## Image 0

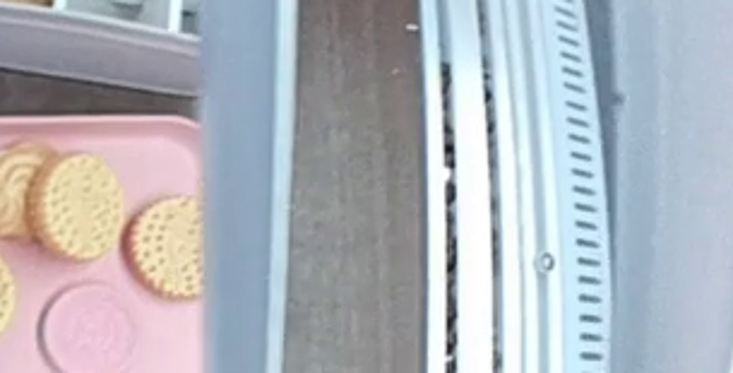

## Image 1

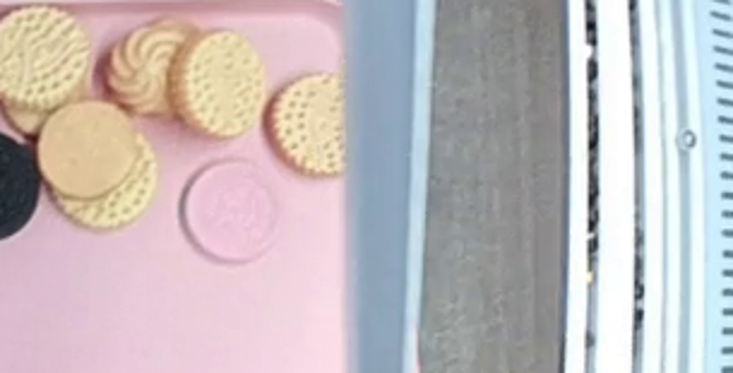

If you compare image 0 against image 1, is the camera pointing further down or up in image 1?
Down.
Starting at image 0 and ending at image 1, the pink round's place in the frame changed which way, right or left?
Right.
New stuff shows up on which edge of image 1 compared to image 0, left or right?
Left.
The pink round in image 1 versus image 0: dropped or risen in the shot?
Risen.
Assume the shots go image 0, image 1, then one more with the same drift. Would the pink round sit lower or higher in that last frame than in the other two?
Higher.
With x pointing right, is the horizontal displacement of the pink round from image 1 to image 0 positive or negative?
Negative.
